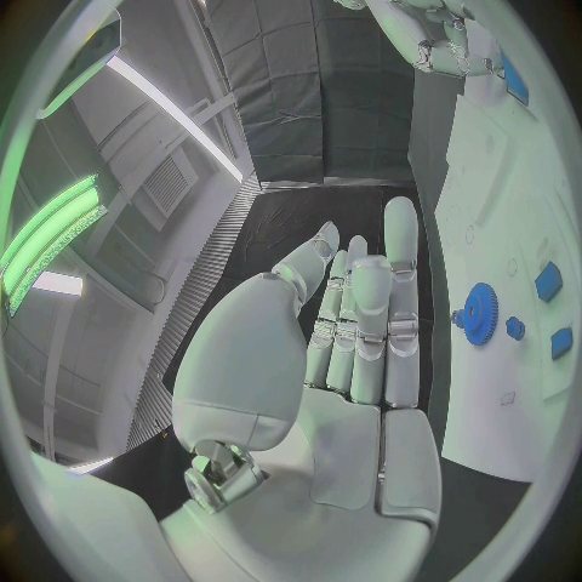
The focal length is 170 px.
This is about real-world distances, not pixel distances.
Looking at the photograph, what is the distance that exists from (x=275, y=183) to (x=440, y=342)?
1699 mm

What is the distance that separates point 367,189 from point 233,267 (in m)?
1.130

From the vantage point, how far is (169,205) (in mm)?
1563

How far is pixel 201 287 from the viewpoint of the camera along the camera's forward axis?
1222 mm

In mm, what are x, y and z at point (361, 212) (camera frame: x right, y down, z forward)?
(456, -429, 1010)

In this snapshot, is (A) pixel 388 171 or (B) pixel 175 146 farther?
(B) pixel 175 146

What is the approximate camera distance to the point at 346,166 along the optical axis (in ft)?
3.825

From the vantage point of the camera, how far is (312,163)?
3.961ft

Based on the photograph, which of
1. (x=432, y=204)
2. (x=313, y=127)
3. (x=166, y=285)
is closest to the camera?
(x=432, y=204)

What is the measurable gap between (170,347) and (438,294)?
1.520m

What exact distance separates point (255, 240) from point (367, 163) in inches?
40.47

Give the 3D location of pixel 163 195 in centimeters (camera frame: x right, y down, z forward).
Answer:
(-156.3, -92.2, 147.8)

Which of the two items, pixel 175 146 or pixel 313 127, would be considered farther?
pixel 175 146

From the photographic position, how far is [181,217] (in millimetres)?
1729

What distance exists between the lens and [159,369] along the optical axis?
3.236ft

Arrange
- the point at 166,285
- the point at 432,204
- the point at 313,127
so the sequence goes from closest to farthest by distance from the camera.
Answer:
the point at 432,204 → the point at 313,127 → the point at 166,285

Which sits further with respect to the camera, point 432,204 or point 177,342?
point 177,342

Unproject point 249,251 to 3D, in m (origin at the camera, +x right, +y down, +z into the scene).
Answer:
(-0.340, -0.247, 1.209)

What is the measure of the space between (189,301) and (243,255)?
1.807 ft

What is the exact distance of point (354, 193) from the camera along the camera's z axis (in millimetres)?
1117

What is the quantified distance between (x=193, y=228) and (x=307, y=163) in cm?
136.6

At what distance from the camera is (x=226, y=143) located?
6.902 feet

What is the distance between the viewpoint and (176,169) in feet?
5.074
